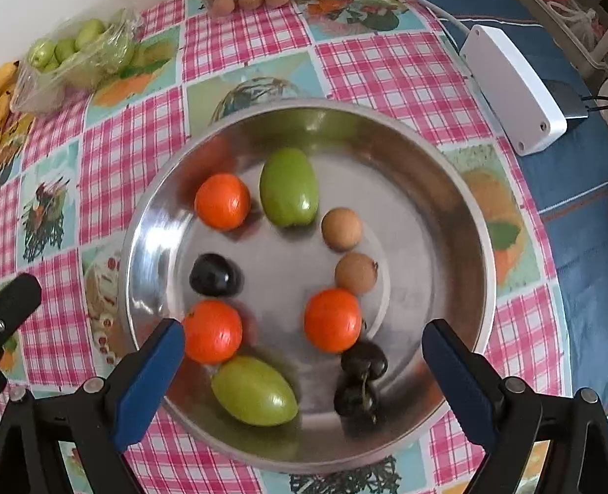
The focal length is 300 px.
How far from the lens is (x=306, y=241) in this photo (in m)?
0.203

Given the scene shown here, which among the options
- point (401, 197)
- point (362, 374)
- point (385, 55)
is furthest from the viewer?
point (385, 55)

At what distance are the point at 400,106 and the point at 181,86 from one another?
196 mm

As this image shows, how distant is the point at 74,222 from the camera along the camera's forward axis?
225 millimetres

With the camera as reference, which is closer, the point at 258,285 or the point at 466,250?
the point at 466,250

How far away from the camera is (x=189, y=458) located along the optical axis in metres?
0.178

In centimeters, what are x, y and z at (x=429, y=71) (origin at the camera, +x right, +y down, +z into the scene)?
(11.1, -15.3, 21.8)

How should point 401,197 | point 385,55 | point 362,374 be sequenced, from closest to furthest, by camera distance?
point 362,374 < point 401,197 < point 385,55

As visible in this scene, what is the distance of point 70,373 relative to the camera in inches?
7.84

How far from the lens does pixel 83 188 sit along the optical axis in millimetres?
230

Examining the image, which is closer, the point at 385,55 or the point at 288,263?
the point at 288,263

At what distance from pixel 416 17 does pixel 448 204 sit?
21.6cm

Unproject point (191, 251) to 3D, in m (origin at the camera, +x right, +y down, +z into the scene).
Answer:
(-0.081, 0.004, 0.207)

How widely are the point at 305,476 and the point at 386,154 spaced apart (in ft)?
0.763

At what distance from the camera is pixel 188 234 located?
20.8 cm

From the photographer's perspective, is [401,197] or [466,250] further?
[401,197]

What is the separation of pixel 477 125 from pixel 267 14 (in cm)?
23.7

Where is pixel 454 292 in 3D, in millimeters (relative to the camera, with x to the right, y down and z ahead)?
(96, 30, 175)

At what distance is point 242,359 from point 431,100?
9.41 inches

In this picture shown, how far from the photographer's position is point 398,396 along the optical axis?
170 millimetres

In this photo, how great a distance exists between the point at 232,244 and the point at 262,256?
0.076 feet

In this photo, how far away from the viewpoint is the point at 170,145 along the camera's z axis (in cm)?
22.7

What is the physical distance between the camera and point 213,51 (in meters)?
0.239
